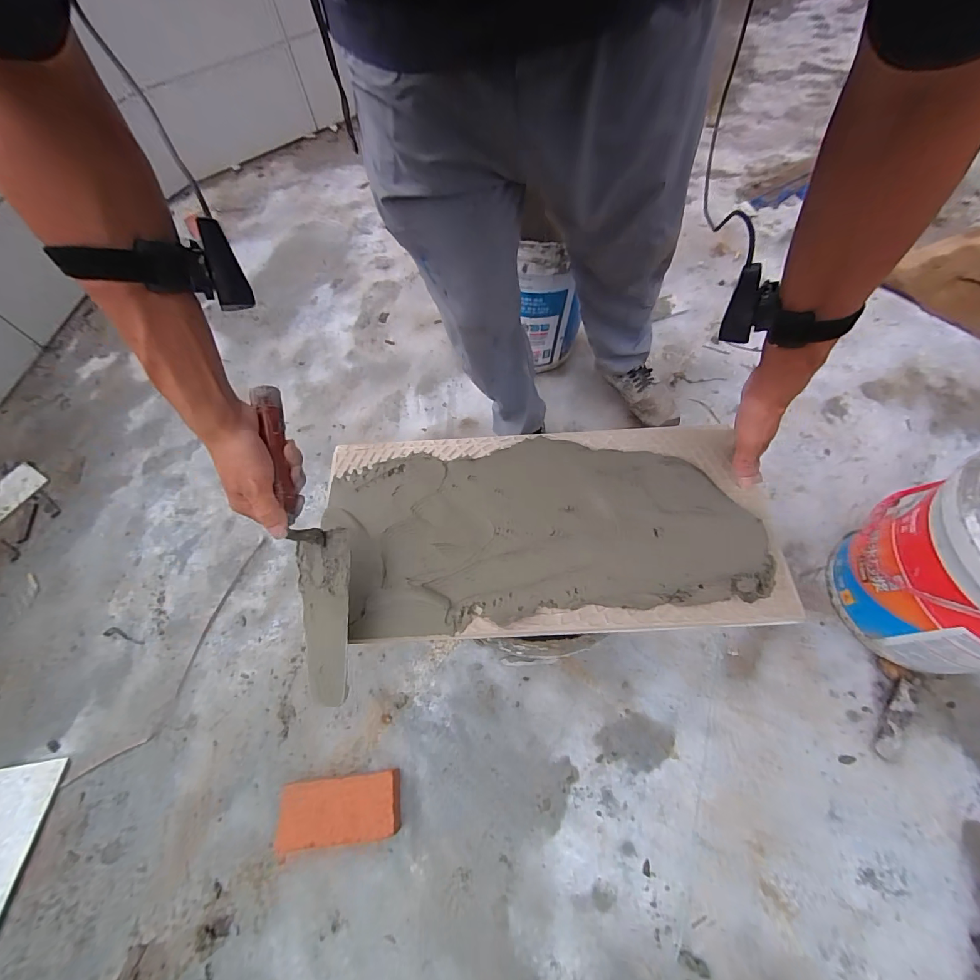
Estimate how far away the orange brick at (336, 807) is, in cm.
66.9
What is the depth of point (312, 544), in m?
0.432
